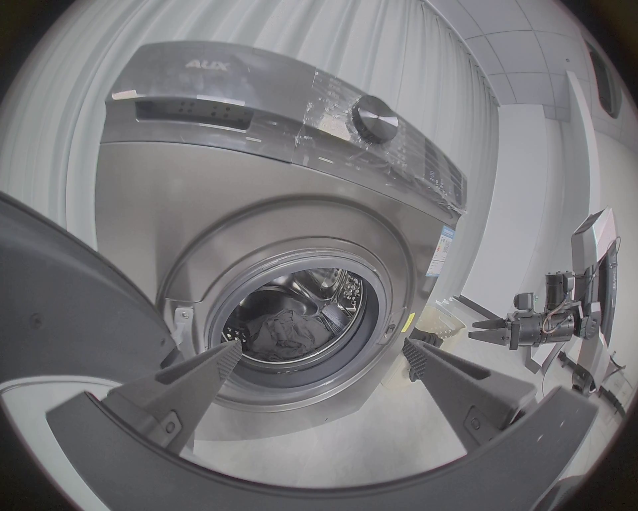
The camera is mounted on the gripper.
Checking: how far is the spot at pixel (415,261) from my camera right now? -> 29.1 centimetres
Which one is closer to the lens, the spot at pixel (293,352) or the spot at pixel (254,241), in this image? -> the spot at pixel (254,241)
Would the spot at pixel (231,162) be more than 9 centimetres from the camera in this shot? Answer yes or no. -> yes
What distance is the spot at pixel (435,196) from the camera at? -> 24.4 centimetres
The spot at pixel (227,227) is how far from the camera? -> 16.6 centimetres
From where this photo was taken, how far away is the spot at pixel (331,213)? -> 20.4 centimetres
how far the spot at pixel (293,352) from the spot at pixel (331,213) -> 36.2 centimetres
